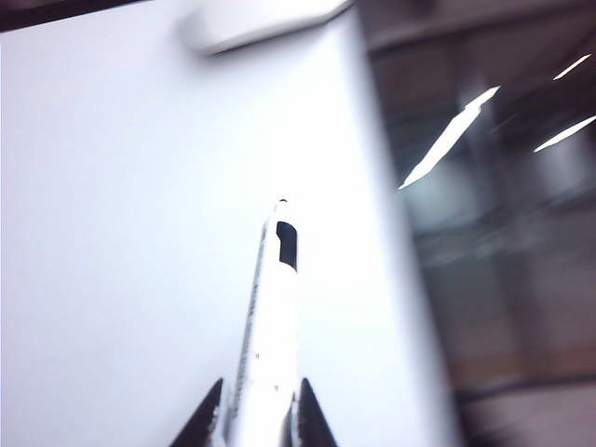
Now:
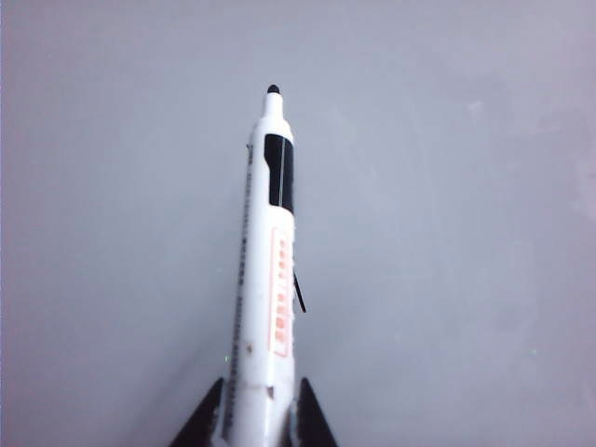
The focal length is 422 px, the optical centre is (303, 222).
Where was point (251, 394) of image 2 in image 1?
moved
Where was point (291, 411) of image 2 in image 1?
on the gripper
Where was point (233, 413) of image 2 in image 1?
on the gripper
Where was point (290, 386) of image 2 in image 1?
on the gripper
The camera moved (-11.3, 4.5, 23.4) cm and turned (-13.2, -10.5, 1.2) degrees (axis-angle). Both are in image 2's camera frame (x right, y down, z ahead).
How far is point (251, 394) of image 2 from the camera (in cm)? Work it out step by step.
In image 1: it moved, so can't triangulate
Depth by eye: about 8.6 cm
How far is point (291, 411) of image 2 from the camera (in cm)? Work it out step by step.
In image 1: it moves with the camera, so can't triangulate
Depth by eye: about 8.7 cm
